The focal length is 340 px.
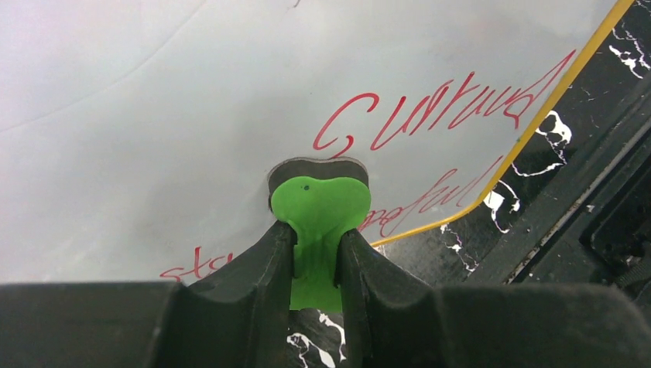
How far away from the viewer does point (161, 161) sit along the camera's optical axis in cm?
10.6

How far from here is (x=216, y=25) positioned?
0.261 feet

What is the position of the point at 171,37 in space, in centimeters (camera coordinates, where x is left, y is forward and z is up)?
(3.7, 7.8, 3.5)

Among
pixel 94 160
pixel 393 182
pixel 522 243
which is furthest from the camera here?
pixel 522 243

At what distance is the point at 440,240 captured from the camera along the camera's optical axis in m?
0.240

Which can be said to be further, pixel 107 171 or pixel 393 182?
pixel 393 182

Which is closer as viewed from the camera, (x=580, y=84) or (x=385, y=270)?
(x=385, y=270)

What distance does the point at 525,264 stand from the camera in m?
0.249

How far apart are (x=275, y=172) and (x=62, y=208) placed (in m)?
0.071

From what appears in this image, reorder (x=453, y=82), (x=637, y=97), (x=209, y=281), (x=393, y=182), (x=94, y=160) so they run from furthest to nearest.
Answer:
(x=637, y=97) → (x=393, y=182) → (x=453, y=82) → (x=94, y=160) → (x=209, y=281)

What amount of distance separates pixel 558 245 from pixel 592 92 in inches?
4.96

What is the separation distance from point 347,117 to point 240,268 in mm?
60

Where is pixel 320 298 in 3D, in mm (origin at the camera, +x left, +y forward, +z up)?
(2, 134, -46)

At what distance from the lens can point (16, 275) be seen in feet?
0.392

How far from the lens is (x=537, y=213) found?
9.95 inches

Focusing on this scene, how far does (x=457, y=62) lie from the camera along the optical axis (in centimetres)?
11.3

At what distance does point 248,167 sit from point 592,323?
0.103 meters

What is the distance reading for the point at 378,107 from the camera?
115 millimetres

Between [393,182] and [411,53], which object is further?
[393,182]

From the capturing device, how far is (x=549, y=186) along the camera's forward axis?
0.838 feet

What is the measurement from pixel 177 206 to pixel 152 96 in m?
0.047

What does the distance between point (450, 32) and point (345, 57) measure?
34 millimetres

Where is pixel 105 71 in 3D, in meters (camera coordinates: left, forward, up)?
(0.053, 0.080, 0.027)
